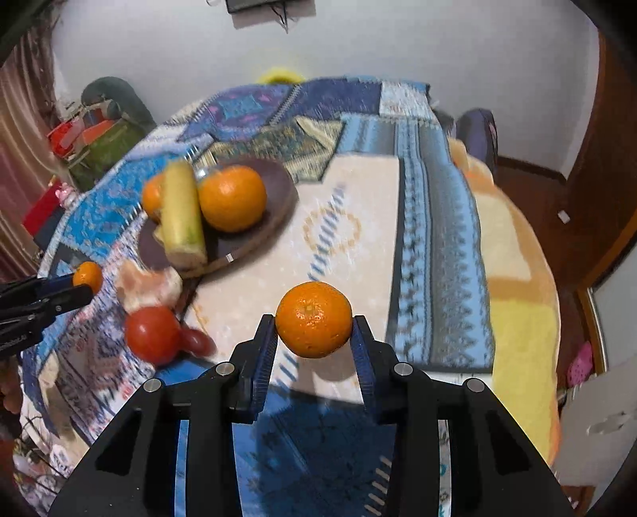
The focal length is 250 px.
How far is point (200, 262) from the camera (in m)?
0.186
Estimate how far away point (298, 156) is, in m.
0.321
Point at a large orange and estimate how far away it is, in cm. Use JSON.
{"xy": [233, 198], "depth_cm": 19.9}
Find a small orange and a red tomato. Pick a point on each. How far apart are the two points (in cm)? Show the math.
Small orange: at (313, 320), depth ≈ 10.0 cm
Red tomato: at (151, 329), depth ≈ 14.4 cm
Offset across the image ≈ 11.7 cm
Depth offset = 14.4 - 10.0 = 4.4 cm
Total distance = sqrt(offset across the image^2 + depth offset^2) = sqrt(11.7^2 + 4.4^2) = 12.5 cm
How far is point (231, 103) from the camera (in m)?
0.455
